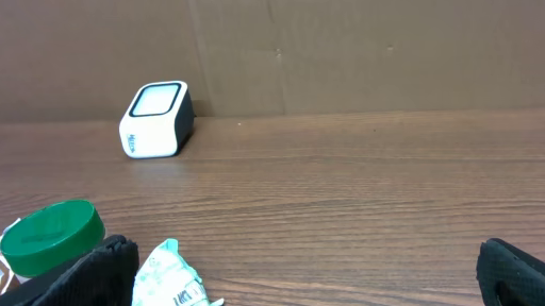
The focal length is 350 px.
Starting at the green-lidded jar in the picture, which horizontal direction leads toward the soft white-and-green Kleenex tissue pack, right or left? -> Right
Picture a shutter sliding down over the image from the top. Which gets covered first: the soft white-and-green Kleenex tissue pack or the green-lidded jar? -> The green-lidded jar
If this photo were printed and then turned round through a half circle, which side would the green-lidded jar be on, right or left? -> Right
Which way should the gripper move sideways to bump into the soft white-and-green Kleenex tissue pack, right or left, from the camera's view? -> Left
